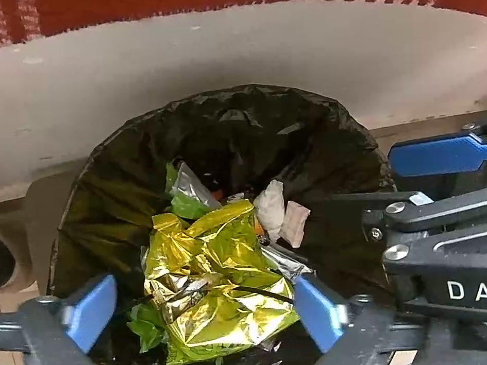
To grasp the gold wrapper near x=216, y=293, the gripper must open about one hundred twelve millimetres.
